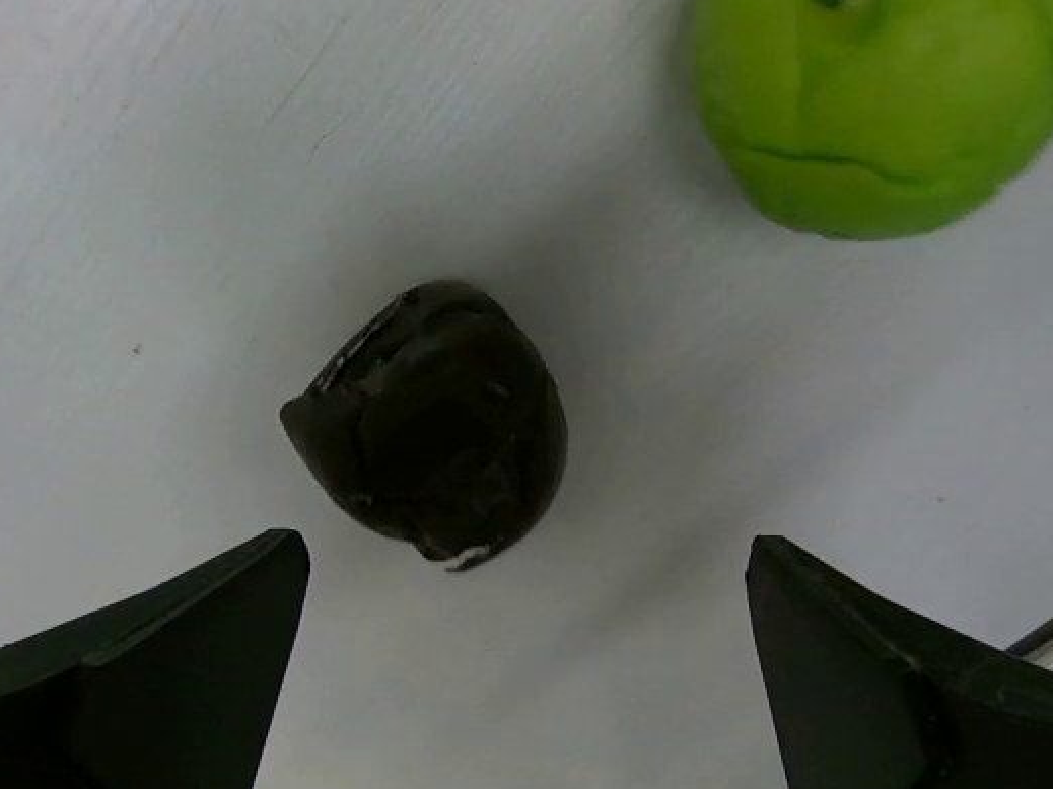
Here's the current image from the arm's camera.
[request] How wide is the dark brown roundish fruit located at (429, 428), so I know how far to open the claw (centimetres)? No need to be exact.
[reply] Approximately 6 centimetres.
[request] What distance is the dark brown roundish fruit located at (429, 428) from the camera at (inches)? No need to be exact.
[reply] 6 inches or so.
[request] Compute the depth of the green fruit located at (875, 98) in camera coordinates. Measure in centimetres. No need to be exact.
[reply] Maybe 12 centimetres.
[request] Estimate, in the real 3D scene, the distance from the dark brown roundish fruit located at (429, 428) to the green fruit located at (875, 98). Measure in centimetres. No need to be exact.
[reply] roughly 10 centimetres
